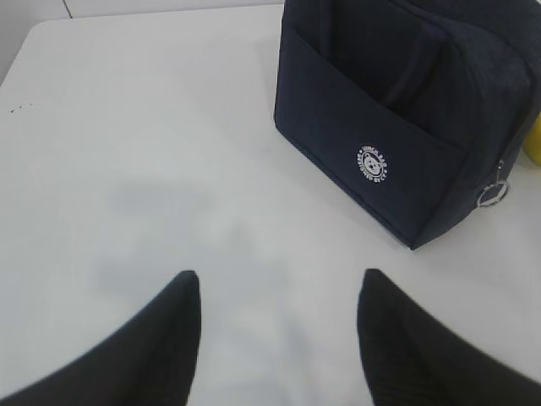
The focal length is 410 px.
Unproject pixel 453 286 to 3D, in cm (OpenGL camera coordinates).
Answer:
(15.8, -8.4, -36.2)

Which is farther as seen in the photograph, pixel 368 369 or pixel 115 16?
pixel 115 16

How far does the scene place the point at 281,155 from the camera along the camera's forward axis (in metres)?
0.46

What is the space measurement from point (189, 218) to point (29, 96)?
0.29 meters

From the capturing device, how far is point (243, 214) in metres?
0.41

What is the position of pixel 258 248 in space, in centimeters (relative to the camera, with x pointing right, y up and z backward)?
(-1.2, -5.5, -39.0)

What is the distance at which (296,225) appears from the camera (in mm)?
404

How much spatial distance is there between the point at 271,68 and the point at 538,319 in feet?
1.33

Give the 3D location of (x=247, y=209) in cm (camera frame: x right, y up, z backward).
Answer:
(-2.4, -2.0, -41.8)

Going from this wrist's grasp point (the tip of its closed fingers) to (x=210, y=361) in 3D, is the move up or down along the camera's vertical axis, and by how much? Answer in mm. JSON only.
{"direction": "down", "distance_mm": 104}

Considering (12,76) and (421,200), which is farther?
(12,76)

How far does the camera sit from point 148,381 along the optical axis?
76 millimetres

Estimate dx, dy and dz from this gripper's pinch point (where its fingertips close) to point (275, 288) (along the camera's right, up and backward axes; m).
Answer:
(0.002, -0.055, -0.244)

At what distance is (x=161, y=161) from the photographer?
1.509 feet

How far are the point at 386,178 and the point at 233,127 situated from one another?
0.679ft

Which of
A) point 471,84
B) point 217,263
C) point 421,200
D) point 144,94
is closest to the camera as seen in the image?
point 471,84

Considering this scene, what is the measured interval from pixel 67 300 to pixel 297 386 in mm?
209

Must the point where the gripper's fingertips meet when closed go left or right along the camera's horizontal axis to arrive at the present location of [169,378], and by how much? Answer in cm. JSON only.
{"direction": "left", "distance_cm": 2.4}

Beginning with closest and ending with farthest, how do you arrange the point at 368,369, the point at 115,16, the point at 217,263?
the point at 368,369
the point at 217,263
the point at 115,16

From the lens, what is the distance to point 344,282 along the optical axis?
1.202ft

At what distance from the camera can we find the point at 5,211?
1.390ft

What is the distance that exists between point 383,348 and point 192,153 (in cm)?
39.6

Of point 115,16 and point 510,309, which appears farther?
point 115,16

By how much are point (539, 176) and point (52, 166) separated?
0.52 meters

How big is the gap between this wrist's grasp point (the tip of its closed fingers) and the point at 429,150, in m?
0.23

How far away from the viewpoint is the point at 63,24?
630 mm

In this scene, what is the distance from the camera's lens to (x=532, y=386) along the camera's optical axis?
2.61 inches
